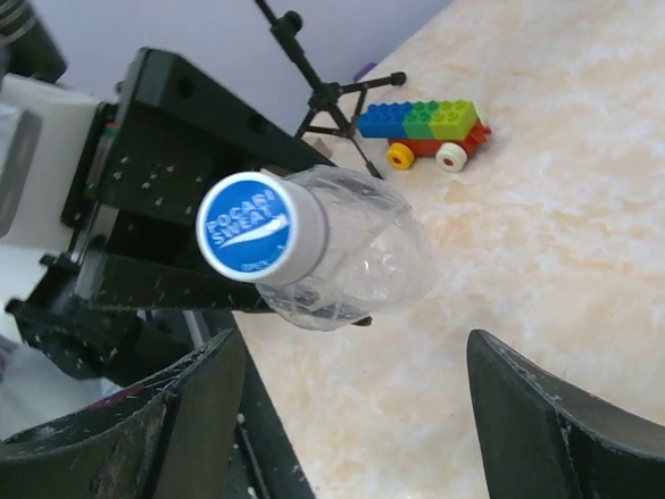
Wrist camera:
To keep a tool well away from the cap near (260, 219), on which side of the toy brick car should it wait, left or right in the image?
Right.

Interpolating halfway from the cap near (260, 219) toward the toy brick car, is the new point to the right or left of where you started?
Right.

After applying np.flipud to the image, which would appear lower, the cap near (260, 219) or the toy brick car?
The toy brick car.

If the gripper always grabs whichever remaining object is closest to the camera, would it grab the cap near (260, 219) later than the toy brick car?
No.

